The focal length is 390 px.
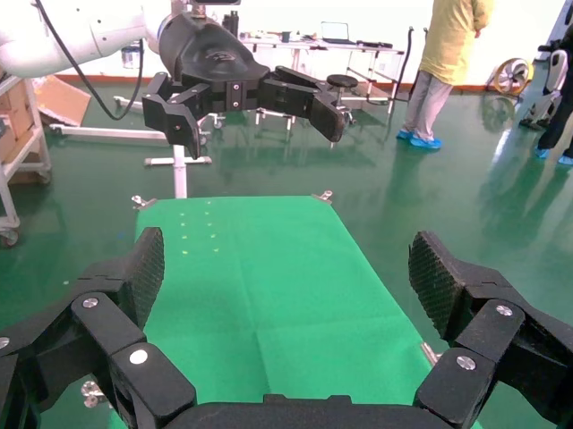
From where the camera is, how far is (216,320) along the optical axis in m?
0.794

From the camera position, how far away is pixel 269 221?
1.119 meters

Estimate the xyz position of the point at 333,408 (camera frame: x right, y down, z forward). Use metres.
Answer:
(0.008, 0.035, 0.069)

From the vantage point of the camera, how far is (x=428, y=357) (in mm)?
739

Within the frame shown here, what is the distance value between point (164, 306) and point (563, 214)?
108.19 inches

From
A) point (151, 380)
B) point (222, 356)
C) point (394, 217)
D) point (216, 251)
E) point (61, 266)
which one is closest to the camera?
point (151, 380)

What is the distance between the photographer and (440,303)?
0.127 metres

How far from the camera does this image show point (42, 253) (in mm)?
1769

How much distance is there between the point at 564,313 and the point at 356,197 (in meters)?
1.285

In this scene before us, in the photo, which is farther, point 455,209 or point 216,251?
point 455,209

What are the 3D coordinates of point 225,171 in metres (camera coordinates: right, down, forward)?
(-0.464, -0.326, 2.926)

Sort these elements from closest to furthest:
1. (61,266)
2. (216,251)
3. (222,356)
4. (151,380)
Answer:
(151,380) → (222,356) → (216,251) → (61,266)

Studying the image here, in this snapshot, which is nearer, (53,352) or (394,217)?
(53,352)

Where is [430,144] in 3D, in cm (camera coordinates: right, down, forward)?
(124.7, -61.2, 347.5)

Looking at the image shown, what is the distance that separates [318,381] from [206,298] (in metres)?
0.306

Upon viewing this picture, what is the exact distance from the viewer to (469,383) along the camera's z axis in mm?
79

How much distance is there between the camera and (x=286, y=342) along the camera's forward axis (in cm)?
75.3

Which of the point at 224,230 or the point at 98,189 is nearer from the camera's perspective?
the point at 224,230

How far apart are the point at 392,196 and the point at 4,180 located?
7.320 ft

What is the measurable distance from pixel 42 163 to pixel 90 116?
4.052ft

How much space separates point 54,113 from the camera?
286.6 centimetres

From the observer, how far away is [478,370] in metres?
0.083

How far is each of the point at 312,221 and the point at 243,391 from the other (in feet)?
1.842
